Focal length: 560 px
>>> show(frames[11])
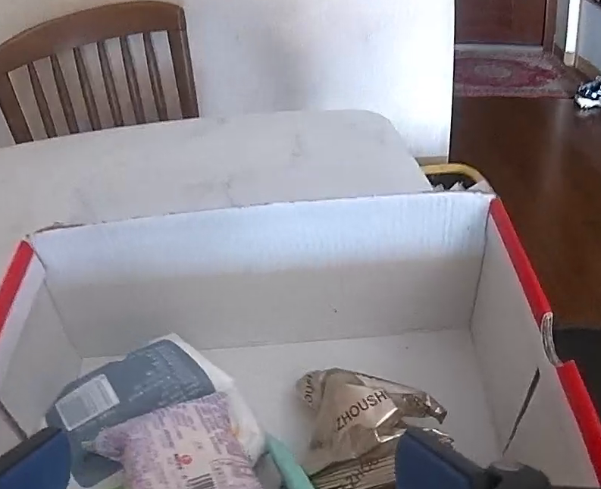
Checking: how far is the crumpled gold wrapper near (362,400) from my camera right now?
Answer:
26.8 centimetres
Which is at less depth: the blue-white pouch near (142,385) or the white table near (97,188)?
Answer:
The blue-white pouch
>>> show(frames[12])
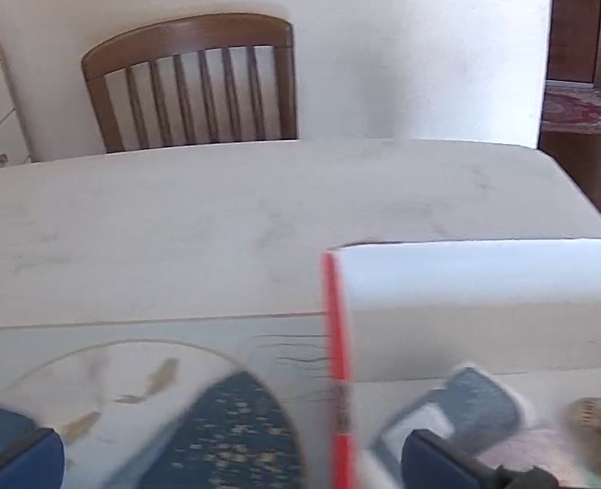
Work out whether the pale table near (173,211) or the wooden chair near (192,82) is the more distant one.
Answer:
The wooden chair
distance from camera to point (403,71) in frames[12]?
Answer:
124.3 centimetres
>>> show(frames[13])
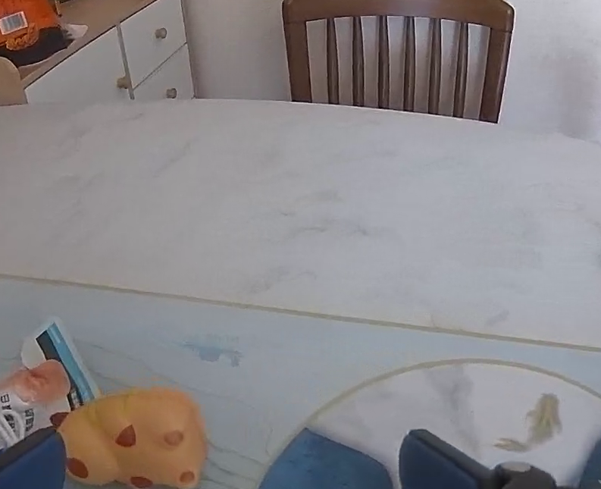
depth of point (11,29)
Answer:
66.1 centimetres
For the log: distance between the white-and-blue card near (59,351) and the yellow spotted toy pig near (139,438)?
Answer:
10.0 centimetres
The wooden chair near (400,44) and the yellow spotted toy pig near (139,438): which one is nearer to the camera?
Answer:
The yellow spotted toy pig
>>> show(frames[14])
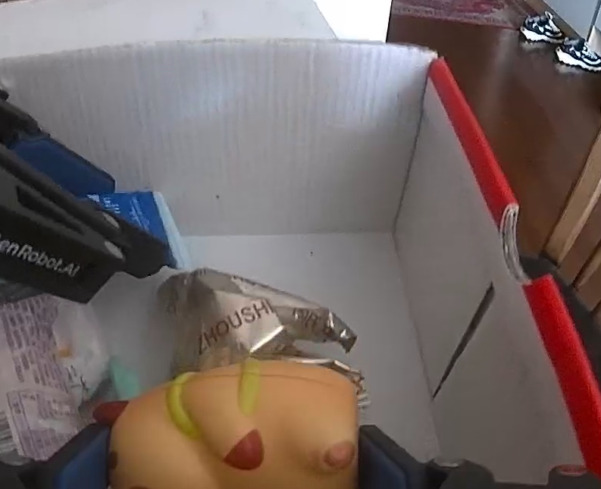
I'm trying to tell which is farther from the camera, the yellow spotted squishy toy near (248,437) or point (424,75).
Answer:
Point (424,75)
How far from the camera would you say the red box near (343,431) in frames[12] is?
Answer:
22.1 centimetres
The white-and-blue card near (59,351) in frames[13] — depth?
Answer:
29.9 centimetres
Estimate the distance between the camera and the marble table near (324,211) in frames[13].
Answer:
43.6 centimetres
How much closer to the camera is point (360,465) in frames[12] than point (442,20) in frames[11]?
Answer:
93.9 centimetres
